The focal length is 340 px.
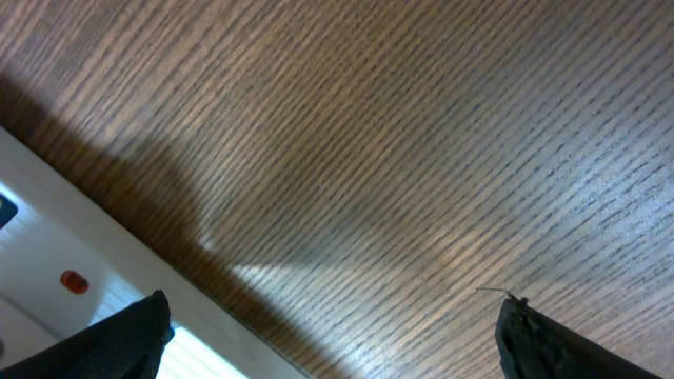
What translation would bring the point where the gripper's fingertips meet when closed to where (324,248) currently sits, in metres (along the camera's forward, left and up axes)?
(0.016, 0.003, 0.015)

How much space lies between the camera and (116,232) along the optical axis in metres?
0.107

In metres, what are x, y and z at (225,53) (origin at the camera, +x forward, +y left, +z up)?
(0.098, 0.031, 0.039)

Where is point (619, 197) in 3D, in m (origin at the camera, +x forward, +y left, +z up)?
(0.101, -0.086, -0.003)

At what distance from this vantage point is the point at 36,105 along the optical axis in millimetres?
105

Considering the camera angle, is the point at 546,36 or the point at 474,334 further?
the point at 474,334

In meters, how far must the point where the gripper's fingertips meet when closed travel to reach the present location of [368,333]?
0.031

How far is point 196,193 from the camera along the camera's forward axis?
4.29 inches

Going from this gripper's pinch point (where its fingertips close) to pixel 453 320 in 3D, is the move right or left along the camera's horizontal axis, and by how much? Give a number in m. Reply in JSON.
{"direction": "right", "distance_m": 0.041}

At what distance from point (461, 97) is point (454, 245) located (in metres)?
0.046

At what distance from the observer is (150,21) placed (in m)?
0.097

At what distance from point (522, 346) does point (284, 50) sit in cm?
9.9

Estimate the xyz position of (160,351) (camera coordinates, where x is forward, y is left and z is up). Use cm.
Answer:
(9.1, 4.7, -4.4)

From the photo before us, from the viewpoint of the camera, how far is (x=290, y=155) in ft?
0.341

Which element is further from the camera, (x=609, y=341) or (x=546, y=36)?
(x=609, y=341)

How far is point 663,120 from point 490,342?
85 mm

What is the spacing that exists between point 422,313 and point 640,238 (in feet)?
0.232

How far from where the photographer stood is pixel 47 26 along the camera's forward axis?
0.325ft

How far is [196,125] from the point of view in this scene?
4.08 inches

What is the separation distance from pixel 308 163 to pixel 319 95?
21mm

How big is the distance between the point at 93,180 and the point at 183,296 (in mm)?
48

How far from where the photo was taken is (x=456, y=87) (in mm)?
96

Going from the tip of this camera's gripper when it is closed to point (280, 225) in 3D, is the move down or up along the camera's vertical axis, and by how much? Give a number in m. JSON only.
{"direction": "up", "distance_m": 0.023}

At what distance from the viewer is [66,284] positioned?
94mm
